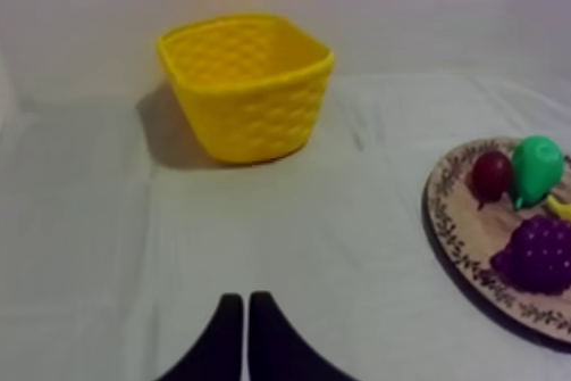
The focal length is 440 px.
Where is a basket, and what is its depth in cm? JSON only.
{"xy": [248, 67], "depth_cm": 65.5}
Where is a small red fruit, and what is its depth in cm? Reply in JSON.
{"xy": [492, 170], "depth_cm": 42.5}
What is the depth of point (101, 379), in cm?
33.3
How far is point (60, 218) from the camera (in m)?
0.484
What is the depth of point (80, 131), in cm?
62.4
